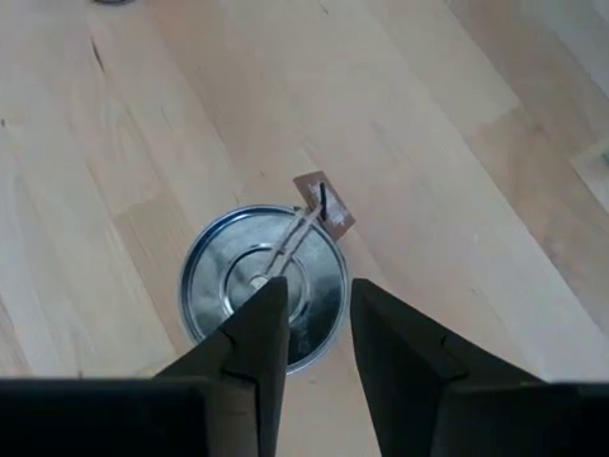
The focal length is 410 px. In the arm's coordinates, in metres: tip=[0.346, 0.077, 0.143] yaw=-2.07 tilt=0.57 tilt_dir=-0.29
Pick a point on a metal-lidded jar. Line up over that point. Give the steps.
Metal-lidded jar: pixel (231, 248)
Where the gripper would land: (330, 302)
Offset right in the image ~ -0.045 m
Offset up in the image ~ 0.023 m
Image right, in the arm's axes = (cos(yaw), sin(yaw)) = (cos(-2.07), sin(-2.07)) = (-0.479, -0.878)
Image up, in the arm's axes = (-sin(yaw), cos(yaw)) = (0.878, -0.479)
Move = offset right * image right + offset up * image up = -0.045 * (-0.479, -0.878) + 0.023 * (0.878, -0.479) = (0.042, 0.028) m
New position = tip + move = (0.346, 0.077) + (0.042, 0.028) = (0.388, 0.105) m
Length of the move = sqrt(0.042**2 + 0.028**2) = 0.050 m
Lined up before moving (within 0.02 m)? 0.050 >= 0.02, so no
